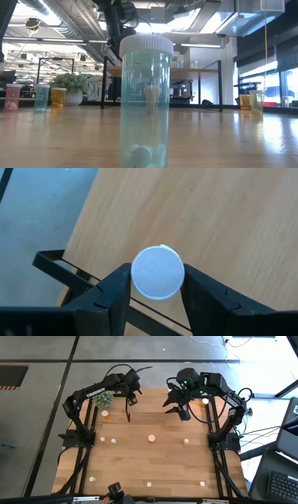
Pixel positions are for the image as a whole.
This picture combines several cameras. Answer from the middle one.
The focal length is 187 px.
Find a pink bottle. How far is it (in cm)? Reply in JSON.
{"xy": [157, 272], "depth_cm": 9.5}
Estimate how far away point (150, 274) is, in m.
0.095
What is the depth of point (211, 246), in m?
0.141
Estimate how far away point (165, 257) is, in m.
0.095
